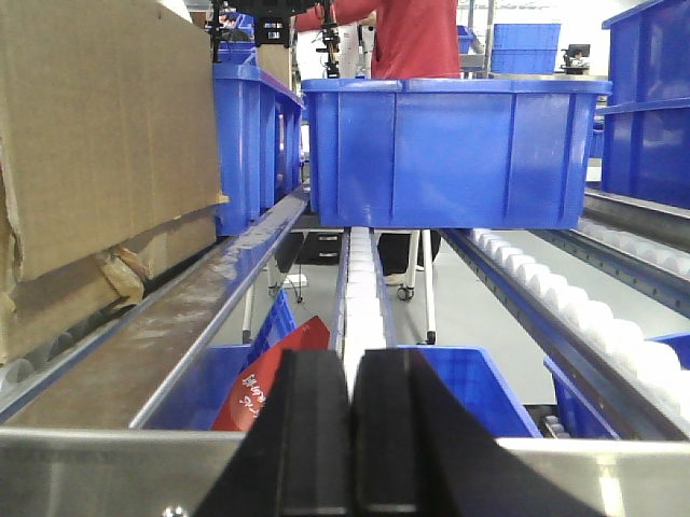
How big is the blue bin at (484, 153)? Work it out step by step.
Actual span: about 32.4 cm
Edge pixels: (311, 153), (589, 153)
Span in the image = 589 - 311 = 278 px
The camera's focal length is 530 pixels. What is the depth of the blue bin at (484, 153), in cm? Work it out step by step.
Distance from the camera = focal length * actual span / span in the image = 530 * 32.4 / 278 = 61.8 cm
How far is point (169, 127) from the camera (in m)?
0.39
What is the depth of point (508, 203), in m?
0.65
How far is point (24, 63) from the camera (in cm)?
23.8
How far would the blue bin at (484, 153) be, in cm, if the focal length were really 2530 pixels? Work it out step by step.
Distance from the camera = focal length * actual span / span in the image = 2530 * 32.4 / 278 = 294.9 cm
